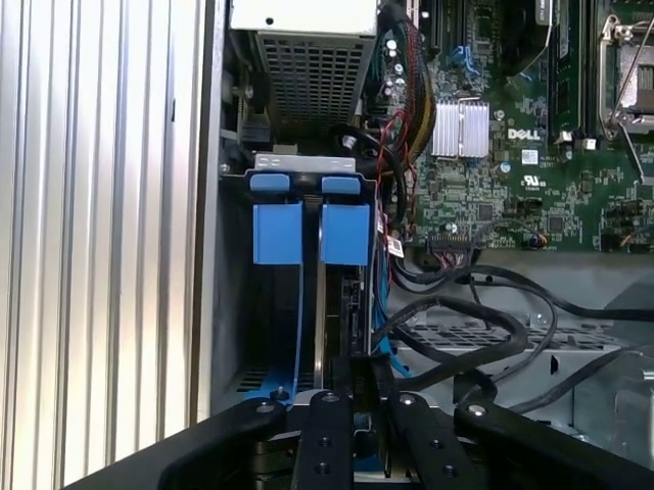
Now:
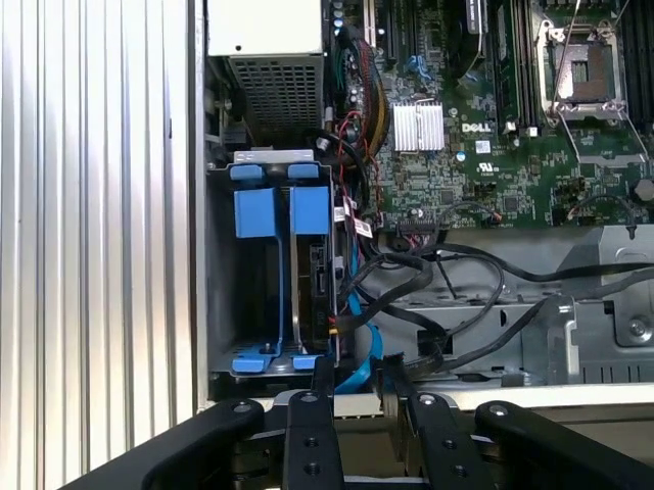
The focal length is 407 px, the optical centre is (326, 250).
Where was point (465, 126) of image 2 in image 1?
[511, 131]
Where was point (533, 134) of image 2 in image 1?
[591, 146]
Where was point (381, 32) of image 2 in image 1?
[425, 15]
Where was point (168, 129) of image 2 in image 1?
[170, 110]
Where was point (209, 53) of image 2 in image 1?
[232, 25]
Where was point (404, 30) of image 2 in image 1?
[450, 14]
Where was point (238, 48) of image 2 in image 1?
[269, 21]
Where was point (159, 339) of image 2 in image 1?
[149, 352]
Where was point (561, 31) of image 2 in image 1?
[629, 28]
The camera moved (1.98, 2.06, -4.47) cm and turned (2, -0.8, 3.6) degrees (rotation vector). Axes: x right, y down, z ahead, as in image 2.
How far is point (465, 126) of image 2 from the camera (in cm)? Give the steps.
Match in image 1: (511, 131)
Lens distortion: small
Corrected for the turn = (511, 131) rotated by (-2, 0.8, -3.6) degrees = (509, 134)
Disparity in x = 509 − 465 = 44 px
Pixels from centre = 509 − 326 = 183 px
Depth = (focal length × move right − pixels from centre × move ahead) ÷ disparity = (407 × 1.98 − 183 × (-4.47)) ÷ 44 = (805.86 − (-818.01)) ÷ 44 = 1623.87 ÷ 44 = 36.9 cm
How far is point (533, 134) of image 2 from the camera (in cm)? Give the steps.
Match in image 1: (591, 146)
Lens distortion: small
Corrected for the turn = (591, 146) rotated by (-2, 0.8, -3.6) degrees = (590, 144)
Disparity in x = 590 − 533 = 57 px
Pixels from centre = 590 − 326 = 264 px
Depth = (focal length × move right − pixels from centre × move ahead) ÷ disparity = (407 × 1.98 − 264 × (-4.47)) ÷ 57 = (805.86 − (-1180.08)) ÷ 57 = 1985.94 ÷ 57 = 34.8 cm
